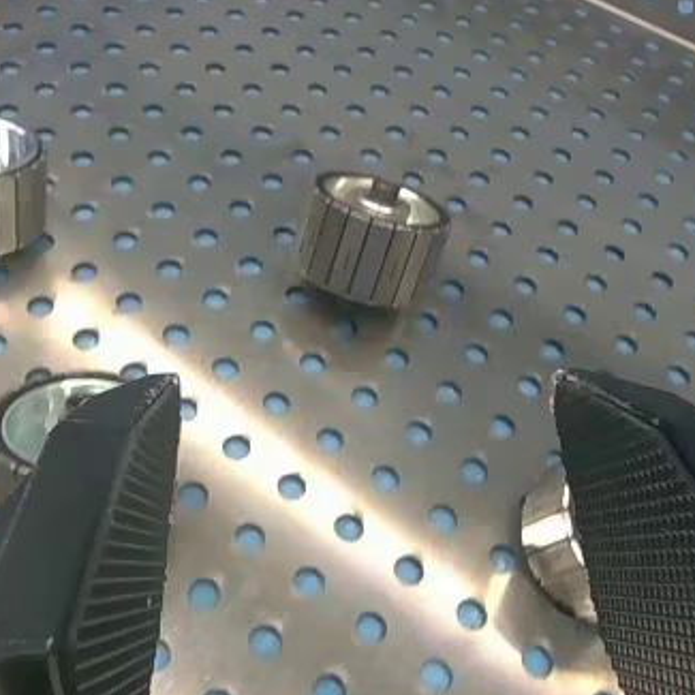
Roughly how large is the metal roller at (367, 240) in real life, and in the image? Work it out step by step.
True span ≈ 3.5 cm
Edges: (305, 221), (434, 261)
Apparent span = √((434 - 305)² + (261 - 221)²) = 135 px
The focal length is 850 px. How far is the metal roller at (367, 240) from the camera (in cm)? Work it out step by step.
Depth = focal length · true span / apparent span = 850 · 3.5 / 135 = 22.0 cm
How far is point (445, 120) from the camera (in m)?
0.293
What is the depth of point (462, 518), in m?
0.197
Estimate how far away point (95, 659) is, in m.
0.064
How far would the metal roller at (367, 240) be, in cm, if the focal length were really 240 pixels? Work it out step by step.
Depth = focal length · true span / apparent span = 240 · 3.5 / 135 = 6.2 cm
